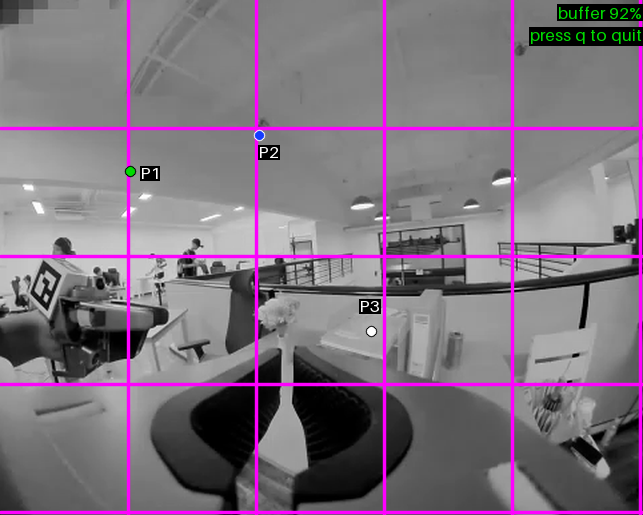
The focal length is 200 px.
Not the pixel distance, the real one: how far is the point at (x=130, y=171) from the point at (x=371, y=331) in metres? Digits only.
2.93

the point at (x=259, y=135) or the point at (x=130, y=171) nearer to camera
point at (x=130, y=171)

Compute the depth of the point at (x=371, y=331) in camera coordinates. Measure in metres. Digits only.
0.61

